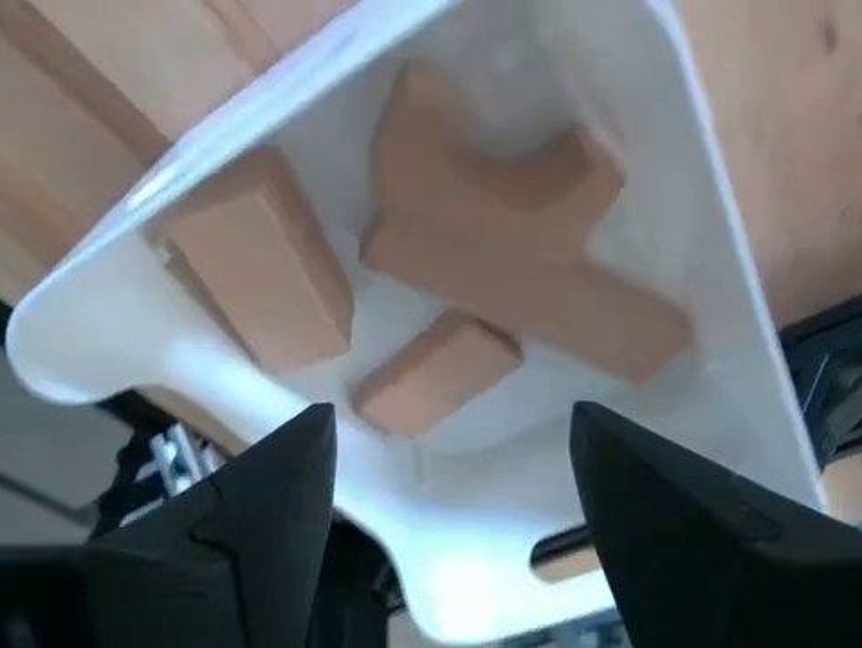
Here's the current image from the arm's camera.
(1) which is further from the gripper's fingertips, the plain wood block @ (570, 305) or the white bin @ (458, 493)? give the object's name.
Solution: The white bin.
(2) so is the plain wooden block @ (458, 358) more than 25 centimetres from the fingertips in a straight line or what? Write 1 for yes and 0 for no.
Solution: 0
